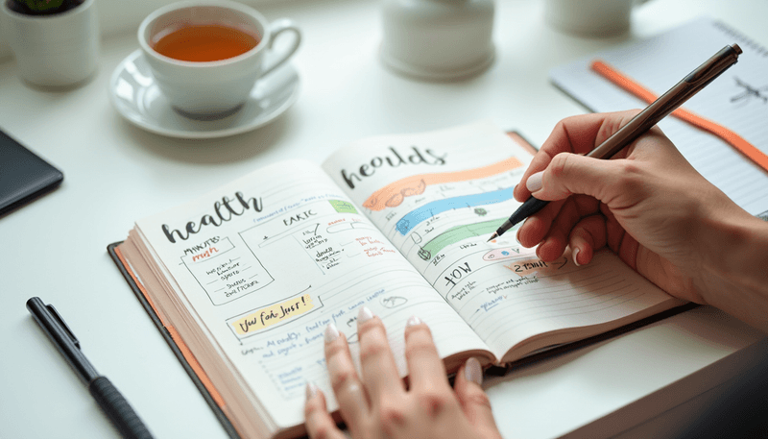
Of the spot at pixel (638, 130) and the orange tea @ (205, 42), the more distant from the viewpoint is the orange tea @ (205, 42).
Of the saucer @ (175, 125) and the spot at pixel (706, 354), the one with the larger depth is the saucer @ (175, 125).
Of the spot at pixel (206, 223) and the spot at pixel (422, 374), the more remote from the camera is the spot at pixel (206, 223).
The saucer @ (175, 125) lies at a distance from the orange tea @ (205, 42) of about 71mm.
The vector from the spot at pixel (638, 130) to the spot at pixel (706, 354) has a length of 149mm.
